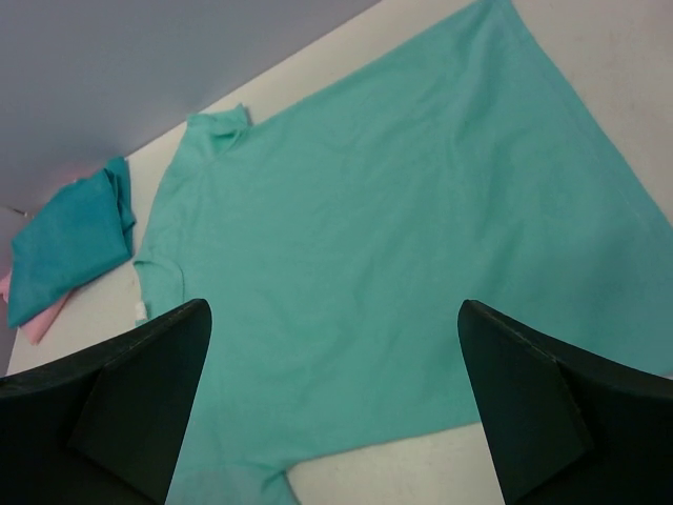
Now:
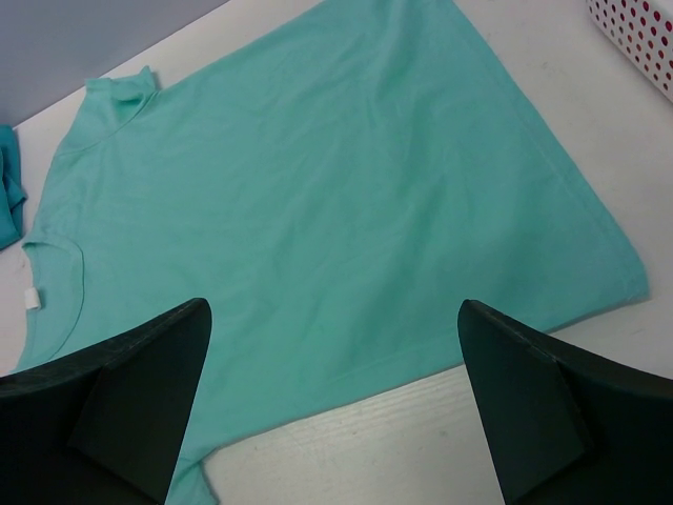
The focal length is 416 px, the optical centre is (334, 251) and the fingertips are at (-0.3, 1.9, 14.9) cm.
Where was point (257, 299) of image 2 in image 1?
[337, 327]
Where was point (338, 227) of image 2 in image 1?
[416, 264]
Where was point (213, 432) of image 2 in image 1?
[296, 447]
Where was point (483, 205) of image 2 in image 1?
[562, 251]
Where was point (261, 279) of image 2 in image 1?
[342, 309]
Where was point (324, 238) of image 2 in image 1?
[403, 273]
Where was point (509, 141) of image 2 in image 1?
[591, 188]
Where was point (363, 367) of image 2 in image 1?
[439, 401]
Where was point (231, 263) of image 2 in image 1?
[315, 292]
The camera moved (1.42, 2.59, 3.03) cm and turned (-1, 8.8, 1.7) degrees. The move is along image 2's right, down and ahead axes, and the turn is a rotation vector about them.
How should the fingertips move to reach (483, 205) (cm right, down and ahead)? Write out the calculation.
Same point in image 1: (562, 251)
Lens distortion: small
With the camera's turn undone = (562, 251) rotated by (1, -8.8, -1.7) degrees = (485, 239)
Parallax in y = 239 - 205 = 34 px
Pixels from centre = 239 - 251 = -12 px
Depth = (focal length * move down - pixels from centre * move ahead) / parallax = (416 * 2.59 - (-12) * 3.03) / 34 = (1077.44 - (-36.36)) / 34 = 1113.8 / 34 = 32.8 cm
Right of the camera = (x - centre x) * depth / focal length = (483 - 334) * 32.8 / 416 = 11.7 cm
Down from the camera = (y - centre y) * depth / focal length = (205 - 251) * 32.8 / 416 = -3.6 cm
From the fingertips = (right, down, depth) - fingertips = (11.7, -3.6, 32.8) - (-0.3, 1.9, 14.9) = (12.0, -5.5, 17.9) cm
Between the fingers? no
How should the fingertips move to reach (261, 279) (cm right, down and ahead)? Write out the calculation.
Same point in image 1: (342, 309)
Lens distortion: small
With the camera's turn undone = (342, 309) rotated by (1, -8.8, -1.7) degrees = (279, 303)
Parallax in y = 303 - 279 = 24 px
Pixels from centre = 303 - 251 = 52 px
Depth = (focal length * move down - pixels from centre * move ahead) / parallax = (416 * 2.59 - 52 * 3.03) / 24 = (1077.44 - 157.56) / 24 = 919.88 / 24 = 38.3 cm
Right of the camera = (x - centre x) * depth / focal length = (261 - 334) * 38.3 / 416 = -6.7 cm
Down from the camera = (y - centre y) * depth / focal length = (279 - 251) * 38.3 / 416 = 2.6 cm
From the fingertips = (right, down, depth) - fingertips = (-6.7, 2.6, 38.3) - (-0.3, 1.9, 14.9) = (-6.4, 0.7, 23.4) cm
Between the fingers? no
